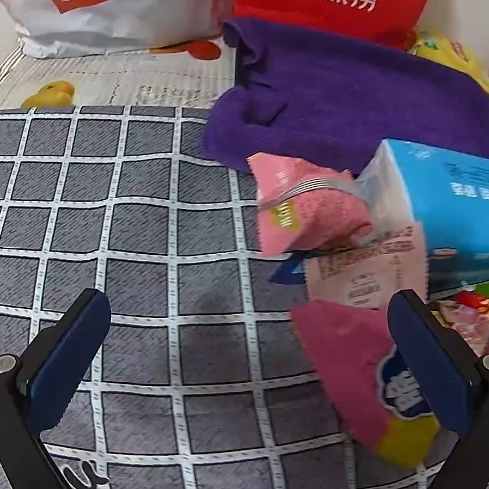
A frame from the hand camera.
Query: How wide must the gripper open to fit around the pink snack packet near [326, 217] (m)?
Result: 0.054 metres
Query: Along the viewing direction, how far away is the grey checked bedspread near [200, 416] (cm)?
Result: 14.1 centimetres
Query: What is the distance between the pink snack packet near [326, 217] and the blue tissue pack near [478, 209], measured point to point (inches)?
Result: 4.3 inches
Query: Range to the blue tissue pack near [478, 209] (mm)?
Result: 180 millimetres
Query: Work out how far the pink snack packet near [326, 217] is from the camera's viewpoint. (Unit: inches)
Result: 6.7 inches
